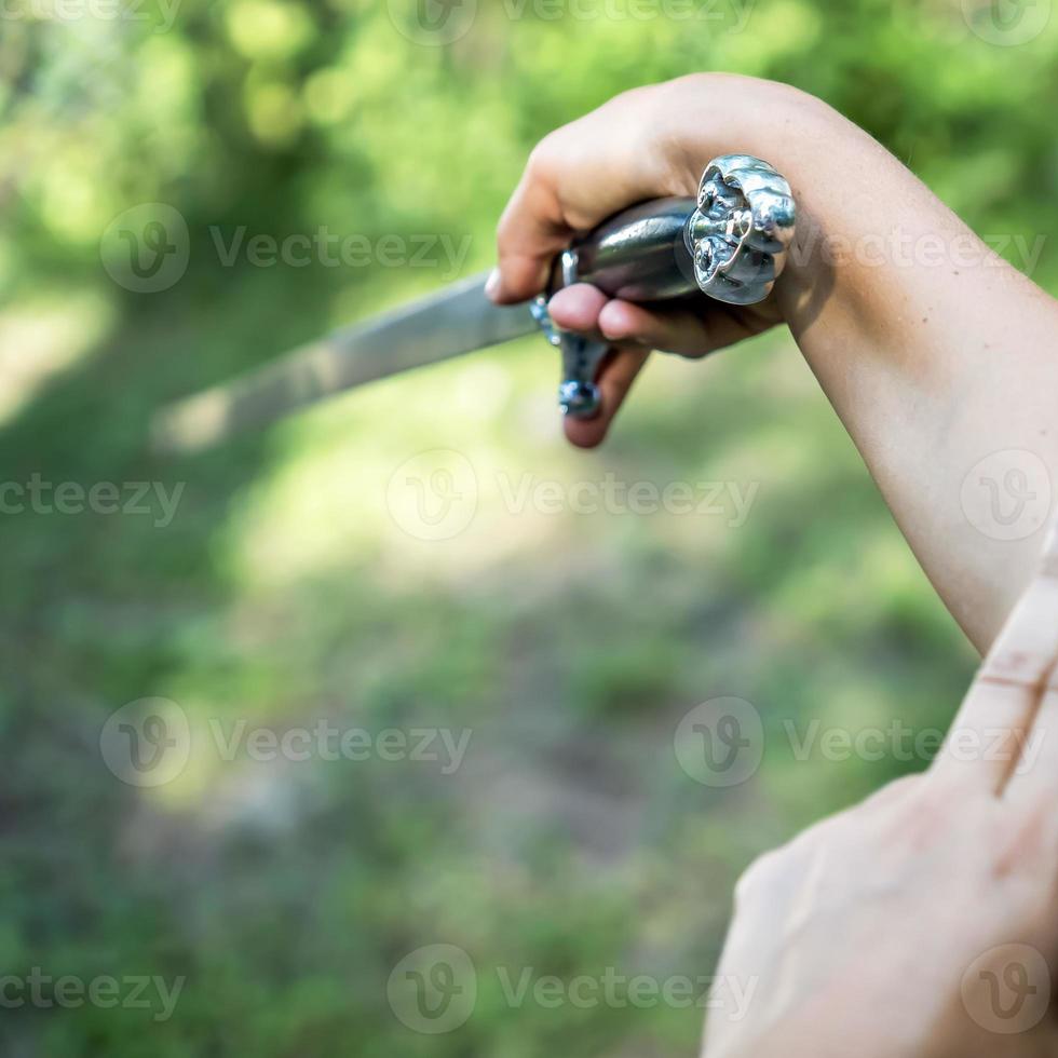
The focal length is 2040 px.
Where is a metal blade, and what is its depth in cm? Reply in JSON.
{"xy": [348, 362], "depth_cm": 85.1}
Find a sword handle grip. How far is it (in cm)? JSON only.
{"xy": [681, 256], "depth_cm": 63.0}
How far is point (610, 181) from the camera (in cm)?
66.8
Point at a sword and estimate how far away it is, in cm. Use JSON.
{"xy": [466, 321], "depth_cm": 76.3}
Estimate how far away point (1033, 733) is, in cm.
55.5
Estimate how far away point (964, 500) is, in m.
0.598
